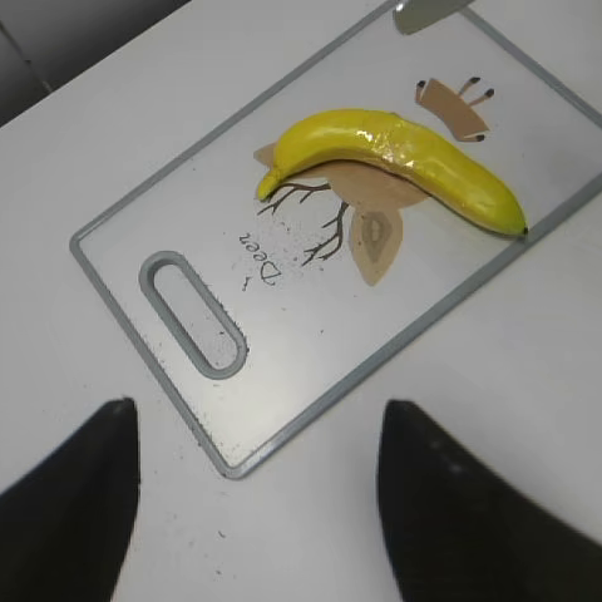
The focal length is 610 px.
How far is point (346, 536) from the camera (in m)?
0.40
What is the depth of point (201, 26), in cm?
53.5
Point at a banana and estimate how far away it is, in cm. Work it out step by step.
Position in the image: (378, 138)
Edge pixels: (274, 149), (500, 181)
Apparent span = √((500 - 274)² + (181 - 149)²) = 228 px
Real span ≈ 15.7 cm
Distance = focal length · real span / apparent span = 610 · 15.7 / 228 = 42.0 cm
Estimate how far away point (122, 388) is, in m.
0.45
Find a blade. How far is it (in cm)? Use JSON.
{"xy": [423, 18], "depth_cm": 49.1}
